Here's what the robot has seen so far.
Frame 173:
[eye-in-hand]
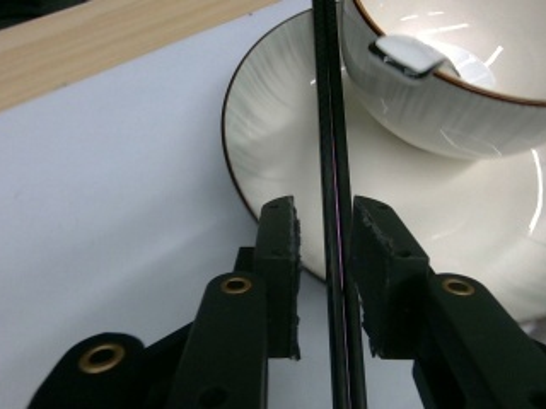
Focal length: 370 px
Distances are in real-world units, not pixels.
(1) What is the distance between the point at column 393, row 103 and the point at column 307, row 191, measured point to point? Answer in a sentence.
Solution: The distance is about 5.6cm.
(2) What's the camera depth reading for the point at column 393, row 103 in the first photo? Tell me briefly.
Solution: Roughly 13.6cm.
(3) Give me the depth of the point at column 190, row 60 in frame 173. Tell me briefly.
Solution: Close to 21.6cm.
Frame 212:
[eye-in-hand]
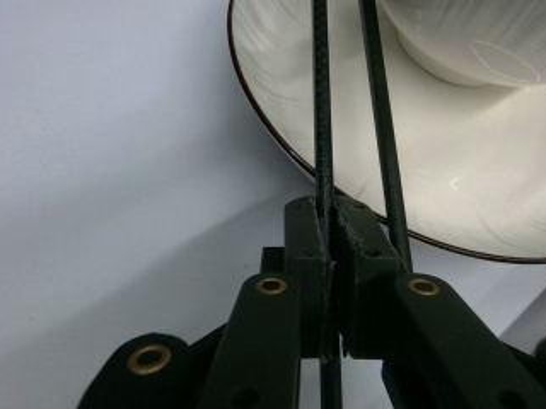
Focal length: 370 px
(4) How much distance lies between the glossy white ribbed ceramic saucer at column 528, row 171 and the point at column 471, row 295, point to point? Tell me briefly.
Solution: 6.1cm
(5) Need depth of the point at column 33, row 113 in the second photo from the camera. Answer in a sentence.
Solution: I'd say 14.6cm.
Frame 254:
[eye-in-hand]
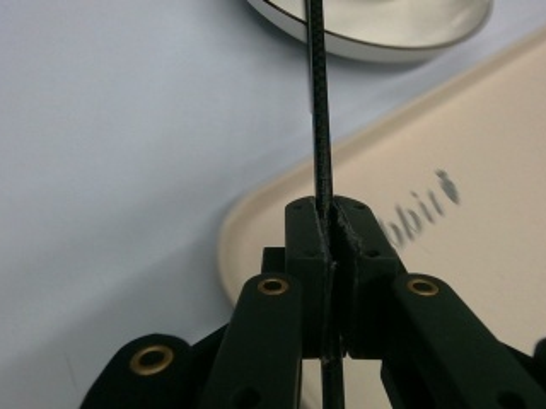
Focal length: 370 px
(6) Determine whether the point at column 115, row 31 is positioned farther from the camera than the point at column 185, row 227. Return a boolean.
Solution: true
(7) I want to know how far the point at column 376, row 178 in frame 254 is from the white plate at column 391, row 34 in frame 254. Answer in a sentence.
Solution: That's roughly 11.3cm.
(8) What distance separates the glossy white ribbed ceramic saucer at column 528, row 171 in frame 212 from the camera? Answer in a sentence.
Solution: It's roughly 14.9cm from the lens.
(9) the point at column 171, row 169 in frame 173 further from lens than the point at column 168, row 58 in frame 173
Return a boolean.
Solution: false
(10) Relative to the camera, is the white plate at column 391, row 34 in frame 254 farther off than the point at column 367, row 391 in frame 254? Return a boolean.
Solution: true
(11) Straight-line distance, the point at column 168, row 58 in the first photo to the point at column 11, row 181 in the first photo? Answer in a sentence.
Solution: I get 10.3cm.
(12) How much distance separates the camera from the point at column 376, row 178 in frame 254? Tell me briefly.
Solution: Around 19.0cm.
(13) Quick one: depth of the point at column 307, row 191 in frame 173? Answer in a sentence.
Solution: I'd estimate 17.1cm.
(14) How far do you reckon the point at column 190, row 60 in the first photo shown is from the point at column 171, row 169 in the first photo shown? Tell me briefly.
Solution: Somewhere around 7.4cm.
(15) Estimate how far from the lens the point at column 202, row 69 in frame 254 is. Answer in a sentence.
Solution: It's 21.1cm away.
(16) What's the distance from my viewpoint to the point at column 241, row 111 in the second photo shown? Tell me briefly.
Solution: Approximately 15.5cm.
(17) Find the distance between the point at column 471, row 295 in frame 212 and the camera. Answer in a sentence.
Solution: Its depth is about 13.2cm.
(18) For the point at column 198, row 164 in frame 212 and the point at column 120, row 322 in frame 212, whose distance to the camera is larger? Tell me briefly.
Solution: The point at column 198, row 164 in frame 212.
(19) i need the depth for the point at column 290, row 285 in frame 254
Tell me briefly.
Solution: Looks like 6.9cm.
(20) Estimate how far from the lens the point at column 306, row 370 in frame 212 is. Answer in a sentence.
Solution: I'd estimate 11.3cm.
